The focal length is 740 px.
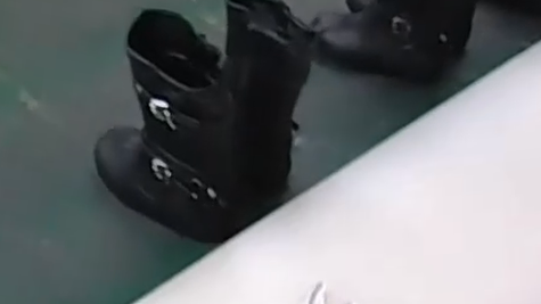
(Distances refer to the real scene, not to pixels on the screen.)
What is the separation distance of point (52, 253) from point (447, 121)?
1.210ft

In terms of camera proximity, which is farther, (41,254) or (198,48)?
(41,254)

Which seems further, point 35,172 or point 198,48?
point 35,172

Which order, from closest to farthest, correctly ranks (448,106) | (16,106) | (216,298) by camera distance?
(216,298)
(448,106)
(16,106)

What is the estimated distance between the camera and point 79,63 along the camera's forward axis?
0.918 meters

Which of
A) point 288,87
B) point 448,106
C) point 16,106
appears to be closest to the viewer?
point 288,87

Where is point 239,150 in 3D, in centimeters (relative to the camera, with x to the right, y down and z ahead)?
(-2.6, -0.1, 64.3)

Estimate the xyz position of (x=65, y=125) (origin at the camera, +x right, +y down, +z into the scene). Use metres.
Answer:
(-0.218, -0.028, 0.803)

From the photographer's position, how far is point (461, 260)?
22.25 inches

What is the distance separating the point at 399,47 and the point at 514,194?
343 mm

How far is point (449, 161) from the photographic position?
60.6 centimetres

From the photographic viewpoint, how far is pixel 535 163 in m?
0.558

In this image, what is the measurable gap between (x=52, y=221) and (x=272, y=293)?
0.805 ft

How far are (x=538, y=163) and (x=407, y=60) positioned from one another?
32.6 cm

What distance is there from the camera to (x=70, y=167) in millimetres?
739

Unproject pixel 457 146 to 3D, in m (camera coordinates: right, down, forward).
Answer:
(0.158, -0.005, 0.623)

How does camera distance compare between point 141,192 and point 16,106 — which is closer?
point 141,192

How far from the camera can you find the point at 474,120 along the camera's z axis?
0.657 metres

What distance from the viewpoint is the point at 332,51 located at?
0.886m

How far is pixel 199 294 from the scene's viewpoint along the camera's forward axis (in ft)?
1.777

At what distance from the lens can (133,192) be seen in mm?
681

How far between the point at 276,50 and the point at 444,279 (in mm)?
230

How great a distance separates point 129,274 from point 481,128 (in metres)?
0.326
